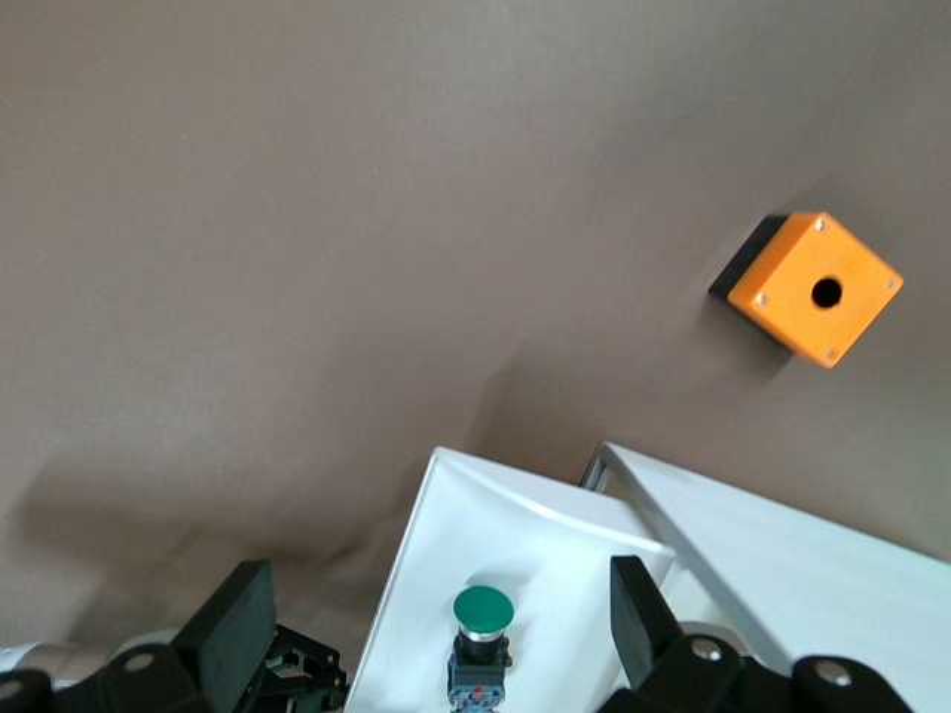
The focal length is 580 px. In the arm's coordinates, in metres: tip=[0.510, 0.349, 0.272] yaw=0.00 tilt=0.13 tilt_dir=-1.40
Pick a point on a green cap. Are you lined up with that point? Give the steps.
Green cap: at (483, 609)
Spot straight below the gripper: (452, 352)
Gap right in the image ≈ 0.018 m
Gap up in the image ≈ -0.141 m
Image right, in the arm's axes = (cos(yaw), sin(yaw)) = (cos(0.00), sin(0.00)) = (1.000, 0.000)
Image up, in the arm's axes = (-sin(yaw), cos(yaw)) = (0.000, 1.000)
Move = gap right × image right + gap up × image up = 0.018 × (1.000, 0.000) + (-0.141) × (0.000, 1.000) = (0.018, -0.141) m
Target = tip + move = (0.510, 0.349) + (0.018, -0.141) = (0.528, 0.208) m
Length of the move = √(0.018² + (-0.141)²) = 0.142 m
Lined up (within 0.02 m)? 0.142 ≥ 0.02, so no
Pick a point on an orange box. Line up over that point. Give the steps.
Orange box: at (813, 288)
Spot straight below the gripper: (452, 352)
Gap right in the image ≈ 0.240 m
Gap up in the image ≈ 0.049 m
Image right, in the arm's axes = (cos(yaw), sin(yaw)) = (cos(0.00), sin(0.00)) = (1.000, 0.000)
Image up, in the arm's axes = (-sin(yaw), cos(yaw)) = (0.000, 1.000)
Move = gap right × image right + gap up × image up = 0.240 × (1.000, 0.000) + 0.049 × (0.000, 1.000) = (0.240, 0.049) m
Target = tip + move = (0.510, 0.349) + (0.240, 0.049) = (0.750, 0.398) m
Length of the move = √(0.240² + 0.049²) = 0.245 m
Lined up before the move (within 0.02 m)? 0.245 ≥ 0.02, so no
